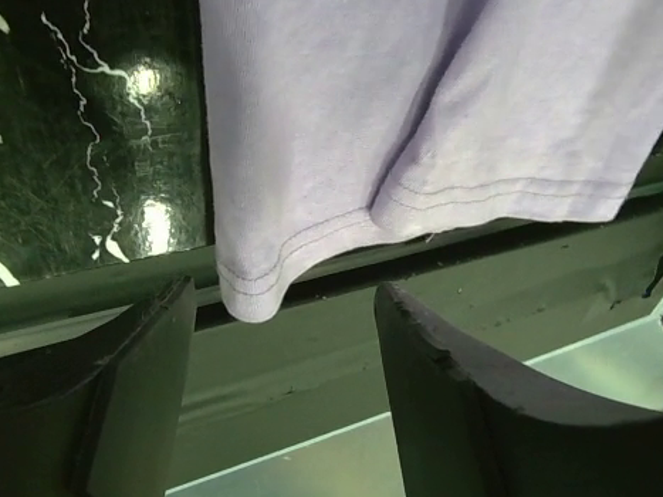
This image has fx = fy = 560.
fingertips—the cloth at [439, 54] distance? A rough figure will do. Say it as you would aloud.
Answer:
Nine centimetres.
